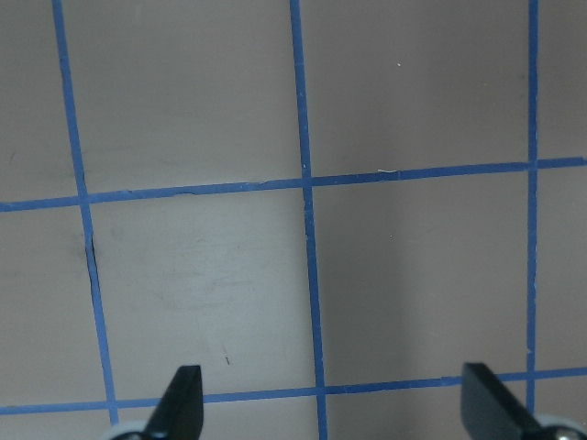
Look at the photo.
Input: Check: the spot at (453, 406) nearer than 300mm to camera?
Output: nope
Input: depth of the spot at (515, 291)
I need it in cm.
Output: 46.9
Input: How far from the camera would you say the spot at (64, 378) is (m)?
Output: 0.484
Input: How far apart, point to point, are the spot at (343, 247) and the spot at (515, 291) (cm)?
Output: 19.7
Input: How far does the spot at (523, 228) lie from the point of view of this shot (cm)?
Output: 45.9
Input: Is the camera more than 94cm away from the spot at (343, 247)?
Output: nope
